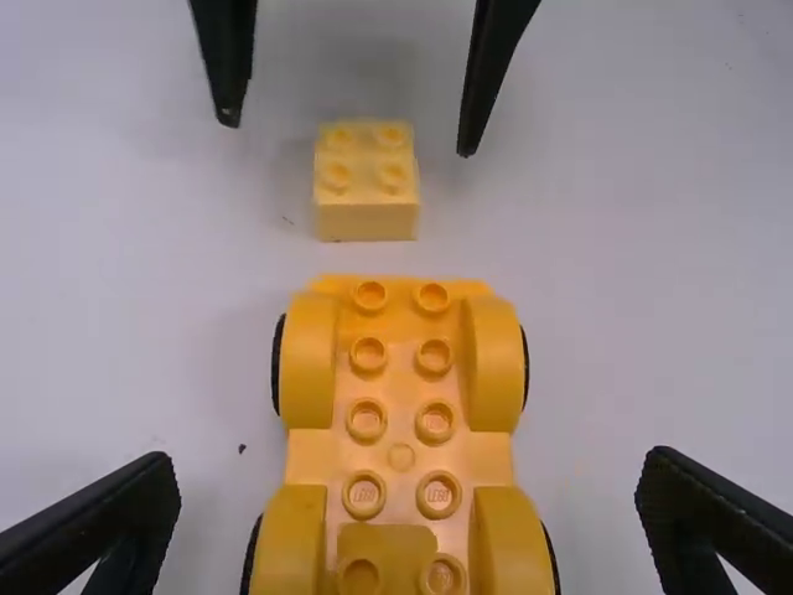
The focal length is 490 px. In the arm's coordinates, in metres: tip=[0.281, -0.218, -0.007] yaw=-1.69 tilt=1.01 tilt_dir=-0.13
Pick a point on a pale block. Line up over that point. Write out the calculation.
Pale block: pixel (367, 187)
Where the gripper would land: (409, 487)
Offset right in the image ≈ -0.013 m
Offset up in the image ≈ 0.086 m
Image right, in the arm's axes = (cos(yaw), sin(yaw)) = (cos(-1.69), sin(-1.69)) = (-0.119, -0.993)
Image up, in the arm's axes = (-sin(yaw), cos(yaw)) = (0.993, -0.119)
Move = offset right · image right + offset up · image up = -0.013 · (-0.119, -0.993) + 0.086 · (0.993, -0.119) = (0.087, 0.003) m
Goal = tip + move = (0.281, -0.218) + (0.087, 0.003) = (0.368, -0.215) m
Distance to move = √(0.087² + 0.003²) = 0.087 m
Lined up to begin with (within 0.02 m)? 0.087 ≥ 0.02, so no
